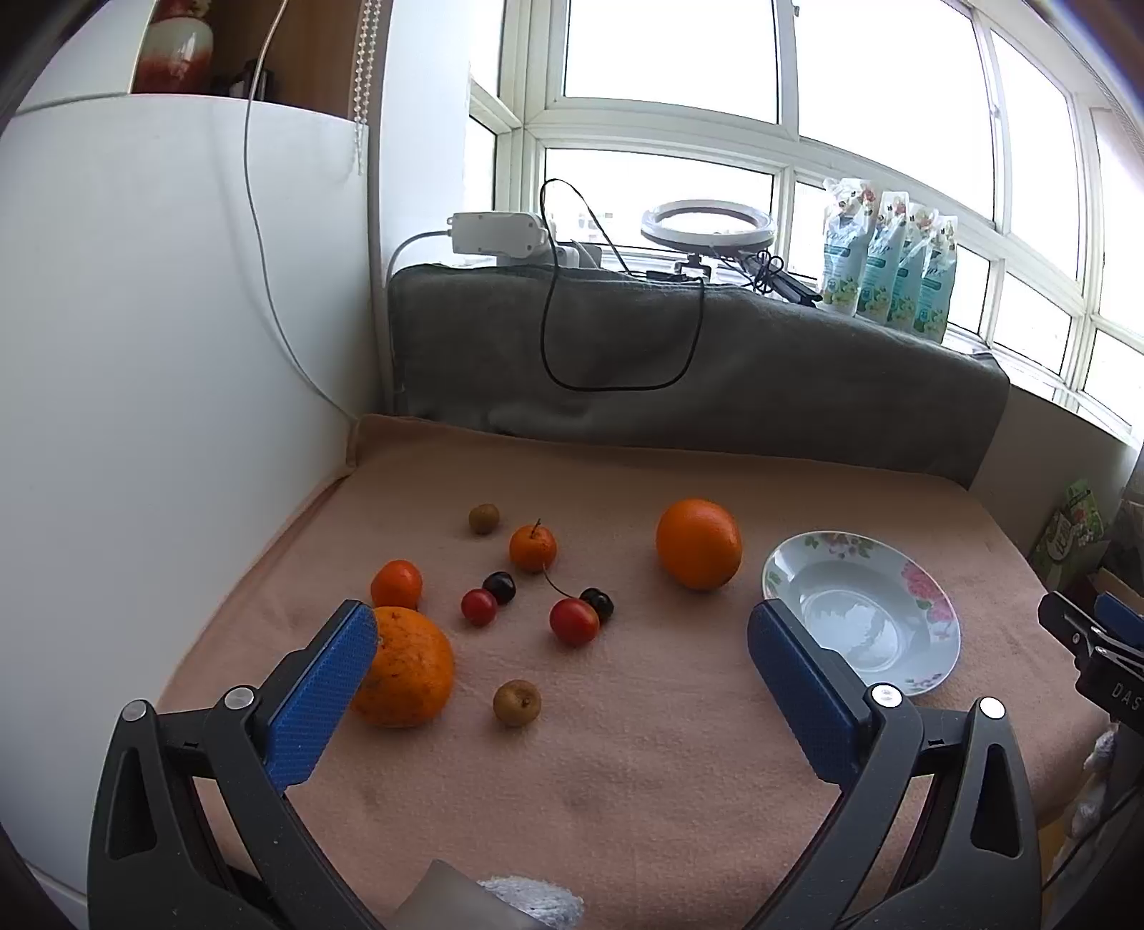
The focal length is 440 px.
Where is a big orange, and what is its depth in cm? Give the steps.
Location: (697, 534)
Endpoints: (698, 499), (698, 590)
Size in the image = 590 - 499 = 91 px
Physical size ≈ 6.9 cm
Distance from the camera = focal length × physical size / size in the image = 440 × 6.9 / 91 = 33.4 cm
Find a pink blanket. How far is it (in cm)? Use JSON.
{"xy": [661, 789], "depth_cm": 18.6}
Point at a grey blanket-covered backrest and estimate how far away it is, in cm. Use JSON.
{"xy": [780, 379], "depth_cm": 41.8}
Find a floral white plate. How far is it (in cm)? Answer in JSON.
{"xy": [867, 601], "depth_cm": 29.3}
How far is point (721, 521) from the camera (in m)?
0.31
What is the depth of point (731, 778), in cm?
18.8
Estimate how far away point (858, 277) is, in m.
0.50
